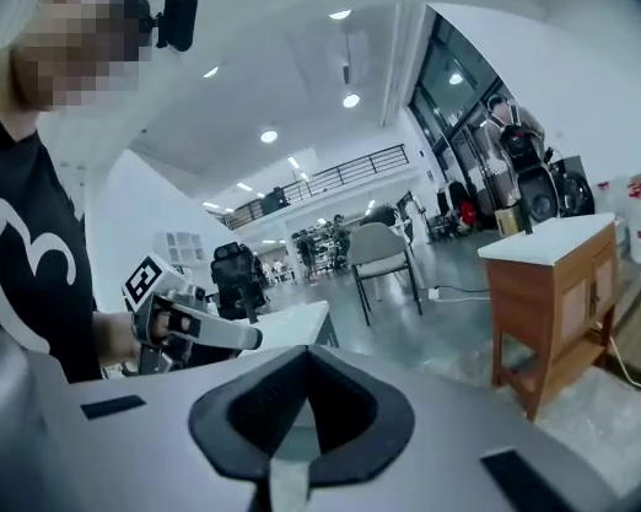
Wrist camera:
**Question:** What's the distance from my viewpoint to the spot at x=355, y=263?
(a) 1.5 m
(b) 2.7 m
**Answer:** (a)

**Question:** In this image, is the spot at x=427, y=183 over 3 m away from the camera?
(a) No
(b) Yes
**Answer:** (b)

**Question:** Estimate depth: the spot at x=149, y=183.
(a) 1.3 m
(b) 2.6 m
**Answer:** (b)

